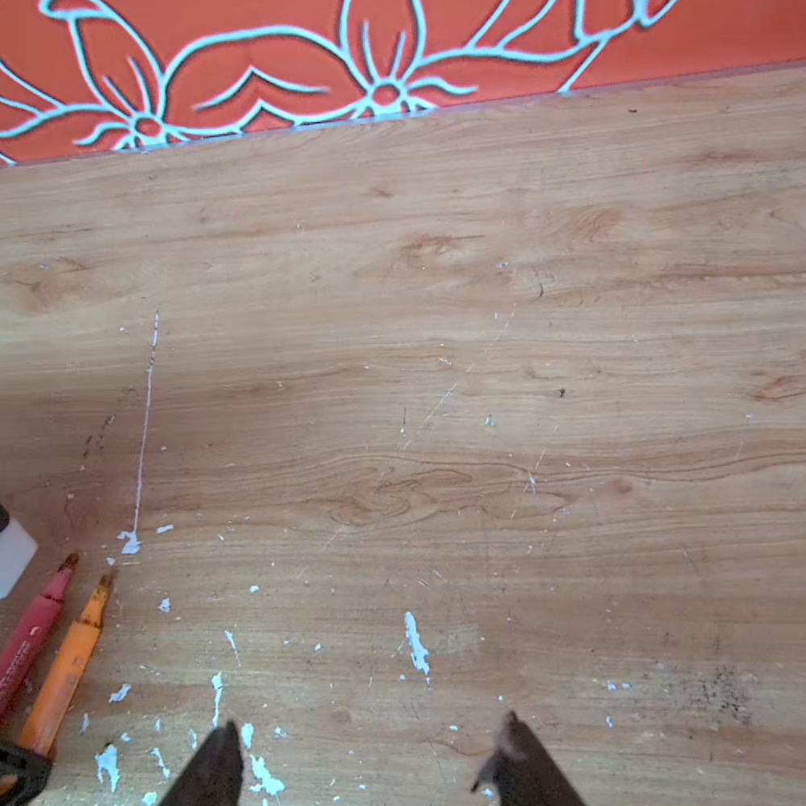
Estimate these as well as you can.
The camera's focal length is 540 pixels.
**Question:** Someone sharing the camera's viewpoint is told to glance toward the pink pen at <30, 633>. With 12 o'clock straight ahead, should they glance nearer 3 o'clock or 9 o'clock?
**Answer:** 9 o'clock

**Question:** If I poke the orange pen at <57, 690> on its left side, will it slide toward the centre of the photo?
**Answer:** yes

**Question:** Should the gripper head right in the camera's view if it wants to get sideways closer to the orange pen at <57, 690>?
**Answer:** no

